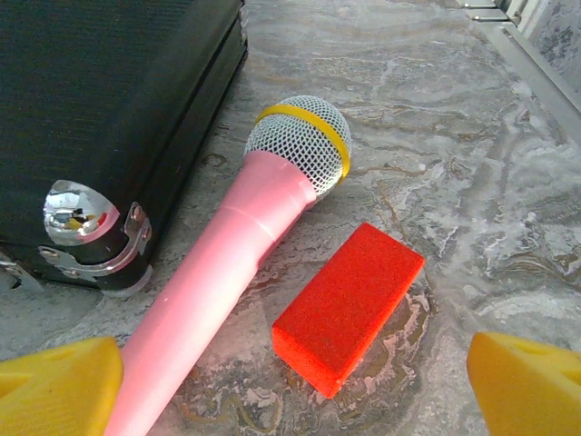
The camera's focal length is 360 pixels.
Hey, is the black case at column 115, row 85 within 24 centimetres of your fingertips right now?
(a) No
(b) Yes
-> b
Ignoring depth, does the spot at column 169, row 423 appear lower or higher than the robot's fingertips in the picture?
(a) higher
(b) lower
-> b
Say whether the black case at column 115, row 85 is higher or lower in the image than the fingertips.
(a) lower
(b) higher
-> b
